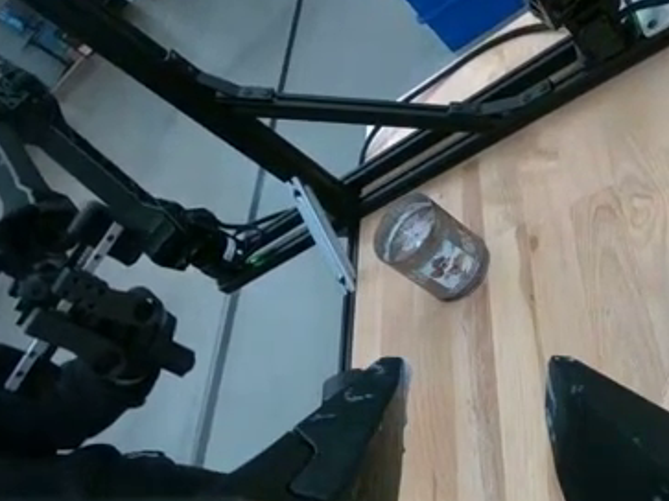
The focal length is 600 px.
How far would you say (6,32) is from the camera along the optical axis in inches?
227.29

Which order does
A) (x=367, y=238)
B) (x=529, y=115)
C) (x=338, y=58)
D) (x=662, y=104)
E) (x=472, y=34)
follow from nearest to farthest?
(x=662, y=104) → (x=529, y=115) → (x=367, y=238) → (x=472, y=34) → (x=338, y=58)

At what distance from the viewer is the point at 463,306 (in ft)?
1.89

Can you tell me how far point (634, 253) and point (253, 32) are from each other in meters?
4.24

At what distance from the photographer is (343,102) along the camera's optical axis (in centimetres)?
65.5

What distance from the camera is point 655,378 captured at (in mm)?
399

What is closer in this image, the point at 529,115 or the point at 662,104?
the point at 662,104

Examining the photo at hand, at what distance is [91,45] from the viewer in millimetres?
609

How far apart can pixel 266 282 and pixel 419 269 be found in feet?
7.18

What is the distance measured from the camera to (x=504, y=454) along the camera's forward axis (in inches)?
18.33

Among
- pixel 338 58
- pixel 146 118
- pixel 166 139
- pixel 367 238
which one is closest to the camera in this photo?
pixel 367 238

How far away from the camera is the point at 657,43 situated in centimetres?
53.6

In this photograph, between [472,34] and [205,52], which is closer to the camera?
[472,34]

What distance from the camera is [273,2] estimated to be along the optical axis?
4.34m

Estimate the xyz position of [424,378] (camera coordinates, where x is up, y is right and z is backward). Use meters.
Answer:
(-0.125, 0.089, -0.571)

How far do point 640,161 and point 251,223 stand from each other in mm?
610

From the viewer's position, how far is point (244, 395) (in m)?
2.40

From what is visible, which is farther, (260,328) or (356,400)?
(260,328)

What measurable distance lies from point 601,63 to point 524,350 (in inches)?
11.78

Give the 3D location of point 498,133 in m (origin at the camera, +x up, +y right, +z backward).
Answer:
(0.129, 0.182, -0.647)

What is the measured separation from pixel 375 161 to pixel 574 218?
12.52 inches

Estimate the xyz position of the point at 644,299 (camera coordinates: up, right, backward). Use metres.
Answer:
(-0.038, 0.240, -0.434)

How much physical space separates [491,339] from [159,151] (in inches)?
179.37
